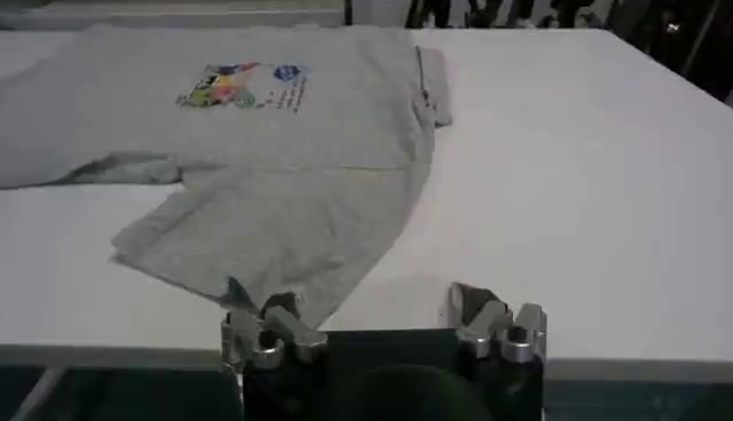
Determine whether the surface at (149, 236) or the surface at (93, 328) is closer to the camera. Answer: surface at (93, 328)
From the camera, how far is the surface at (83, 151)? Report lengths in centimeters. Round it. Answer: 38
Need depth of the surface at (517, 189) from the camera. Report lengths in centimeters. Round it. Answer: 33
